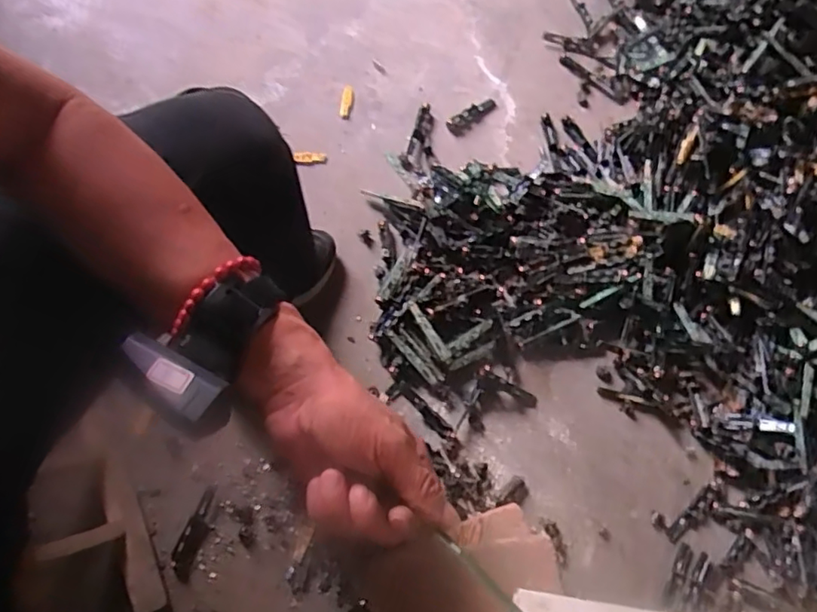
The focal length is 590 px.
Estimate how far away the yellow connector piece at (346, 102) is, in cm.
101.0
